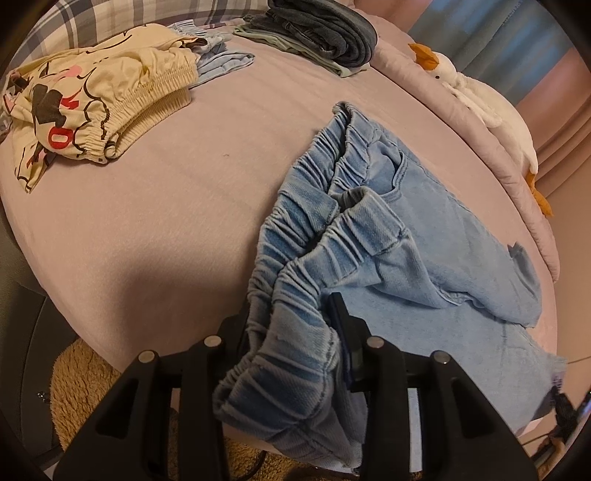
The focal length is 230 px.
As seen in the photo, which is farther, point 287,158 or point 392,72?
point 392,72

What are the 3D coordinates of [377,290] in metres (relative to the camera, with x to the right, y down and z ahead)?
(0.054, 0.032, 0.142)

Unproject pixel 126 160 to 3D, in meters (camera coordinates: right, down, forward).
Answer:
(-0.123, -0.060, 0.122)

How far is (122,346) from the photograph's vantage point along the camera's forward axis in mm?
81

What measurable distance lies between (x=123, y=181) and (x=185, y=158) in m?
0.048

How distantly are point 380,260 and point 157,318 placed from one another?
12.2 cm

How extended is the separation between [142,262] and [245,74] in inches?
9.47

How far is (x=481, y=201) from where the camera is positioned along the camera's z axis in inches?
12.32

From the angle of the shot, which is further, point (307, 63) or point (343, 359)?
point (307, 63)

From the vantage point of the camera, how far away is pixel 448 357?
0.200 ft

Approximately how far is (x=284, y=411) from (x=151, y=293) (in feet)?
0.285

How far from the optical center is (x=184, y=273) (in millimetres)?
110

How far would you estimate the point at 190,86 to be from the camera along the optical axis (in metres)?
0.173

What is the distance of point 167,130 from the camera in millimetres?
145

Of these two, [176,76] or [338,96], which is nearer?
[176,76]

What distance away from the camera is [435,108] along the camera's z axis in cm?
42.4

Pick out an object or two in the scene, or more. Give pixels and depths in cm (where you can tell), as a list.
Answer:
- pink bed (177,207): 12.4 cm
- bunched elastic waistband (295,296): 9.3 cm
- tan rug (85,385)
- white plush goose (487,107)

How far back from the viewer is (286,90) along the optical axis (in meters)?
0.220
